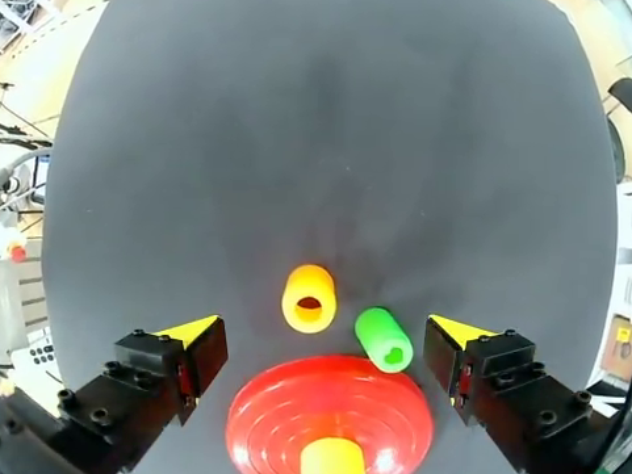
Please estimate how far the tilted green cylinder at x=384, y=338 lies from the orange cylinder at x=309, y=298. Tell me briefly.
Roughly 4.7 cm in a straight line.
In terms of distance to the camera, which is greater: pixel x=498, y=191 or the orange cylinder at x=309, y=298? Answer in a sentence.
Pixel x=498, y=191 is further away.
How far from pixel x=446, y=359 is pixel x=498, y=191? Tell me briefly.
approx 16.8 cm
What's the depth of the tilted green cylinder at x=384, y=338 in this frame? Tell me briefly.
Somewhere near 14.2 cm.
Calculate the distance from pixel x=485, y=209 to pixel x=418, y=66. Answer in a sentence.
I get 12.9 cm.
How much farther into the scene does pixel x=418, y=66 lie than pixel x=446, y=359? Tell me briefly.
10.5 cm.
